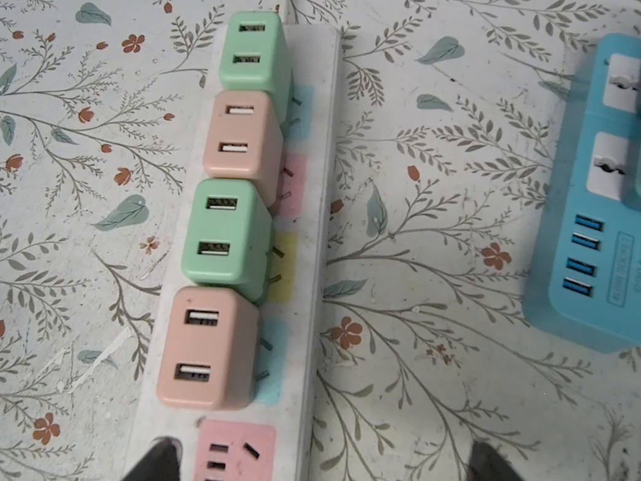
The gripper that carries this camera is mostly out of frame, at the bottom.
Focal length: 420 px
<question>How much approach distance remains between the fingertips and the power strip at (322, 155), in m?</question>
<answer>about 0.153 metres</answer>
